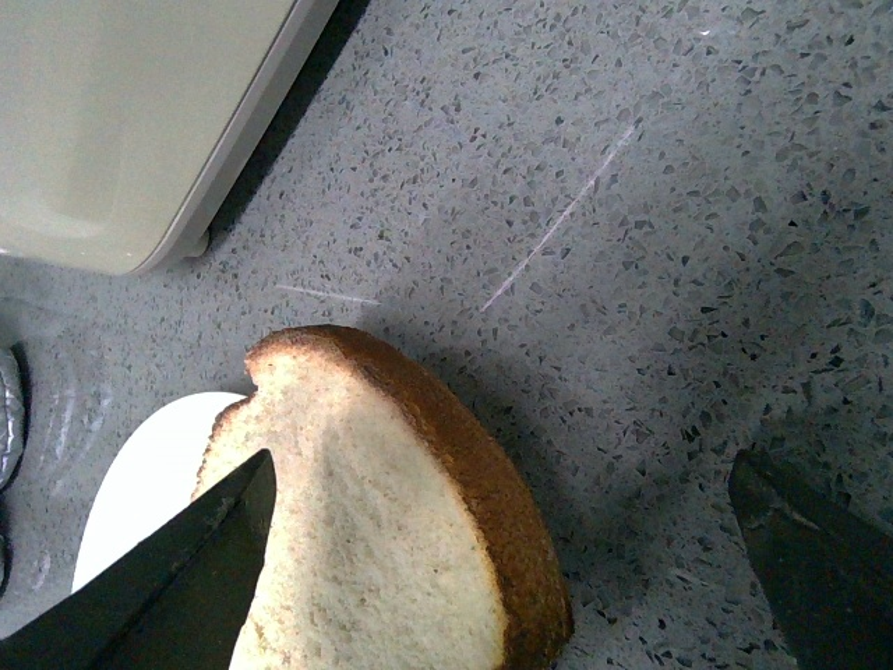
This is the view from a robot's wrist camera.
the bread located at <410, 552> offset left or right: left 0.6 in
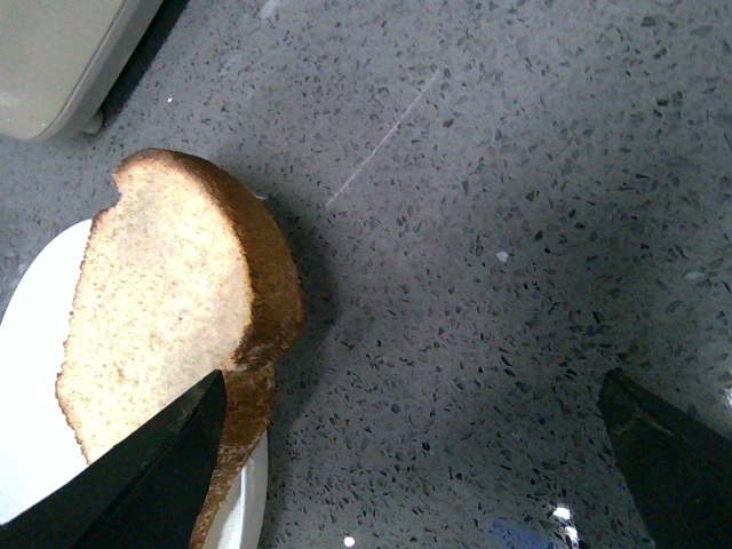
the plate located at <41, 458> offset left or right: left 6.4 in
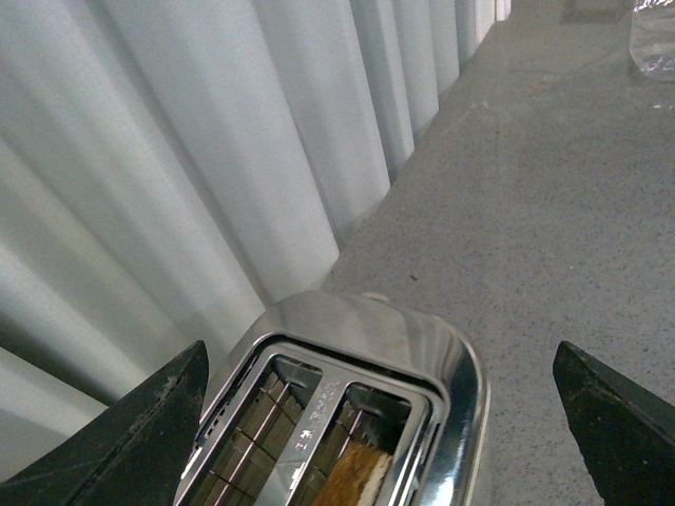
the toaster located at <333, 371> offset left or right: left 0.4 in
